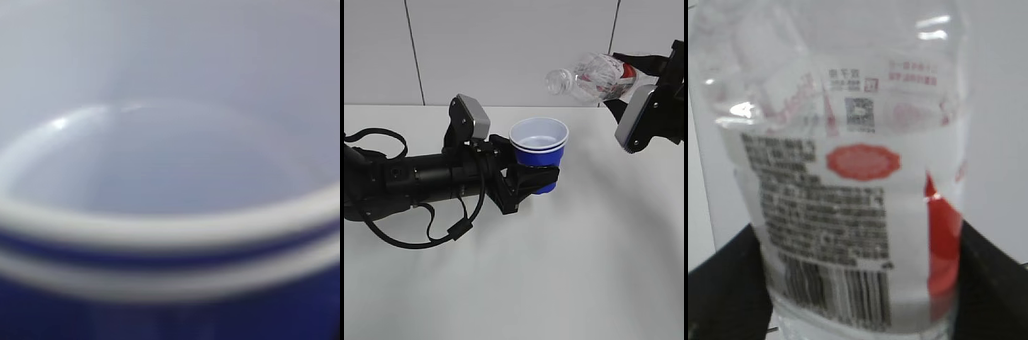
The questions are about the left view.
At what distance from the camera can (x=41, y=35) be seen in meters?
0.10

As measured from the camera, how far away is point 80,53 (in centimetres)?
11.0

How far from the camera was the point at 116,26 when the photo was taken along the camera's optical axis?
111 mm

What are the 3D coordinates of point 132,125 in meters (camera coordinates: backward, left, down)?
(-0.118, 0.007, -0.009)

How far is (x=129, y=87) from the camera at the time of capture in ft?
0.38

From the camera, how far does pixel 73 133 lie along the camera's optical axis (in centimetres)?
11.5

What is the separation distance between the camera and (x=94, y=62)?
11.2 centimetres

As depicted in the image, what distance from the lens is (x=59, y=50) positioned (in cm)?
10.8

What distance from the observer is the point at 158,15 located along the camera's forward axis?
0.366 feet

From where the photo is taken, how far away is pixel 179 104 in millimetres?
118
